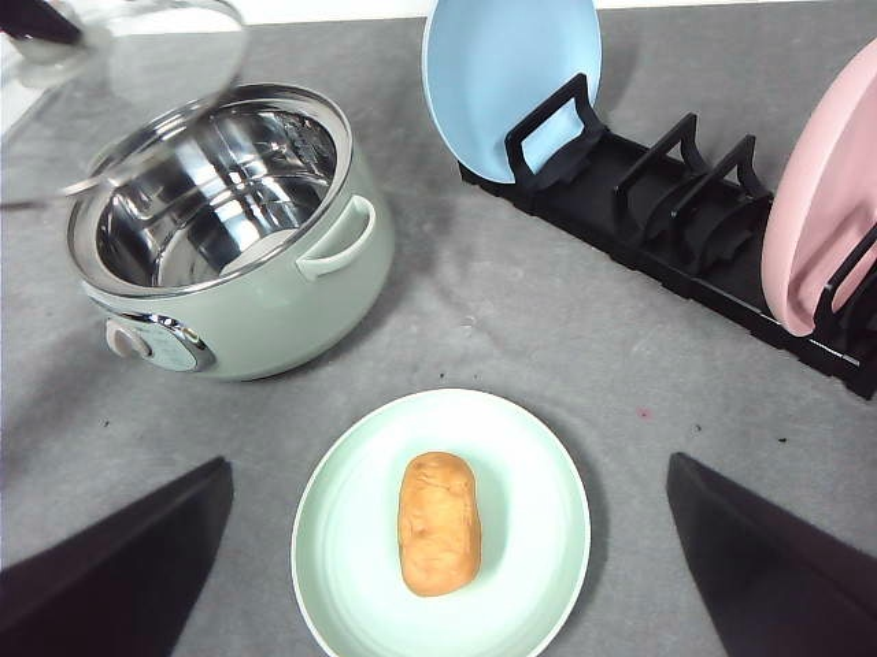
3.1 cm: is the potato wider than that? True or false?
True

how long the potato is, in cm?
The maximum extent of the potato is roughly 8.8 cm.

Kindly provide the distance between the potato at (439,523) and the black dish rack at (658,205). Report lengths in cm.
The potato and the black dish rack are 32.3 cm apart.

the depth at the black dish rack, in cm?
The black dish rack sits 52.6 cm from the camera.

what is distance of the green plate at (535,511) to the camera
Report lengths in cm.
In camera coordinates, the green plate at (535,511) has a depth of 41.7 cm.

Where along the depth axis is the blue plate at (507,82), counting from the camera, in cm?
Relative to the camera, the blue plate at (507,82) sits at a depth of 56.9 cm.

